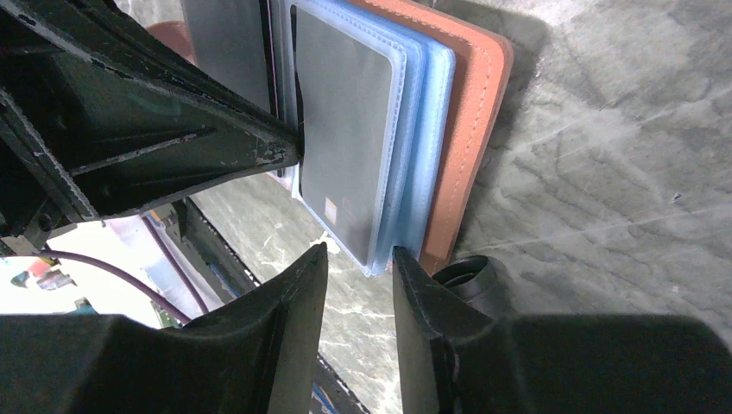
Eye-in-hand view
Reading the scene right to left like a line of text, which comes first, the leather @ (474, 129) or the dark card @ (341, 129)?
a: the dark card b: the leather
b

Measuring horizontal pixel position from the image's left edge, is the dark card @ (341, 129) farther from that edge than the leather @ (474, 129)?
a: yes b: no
b

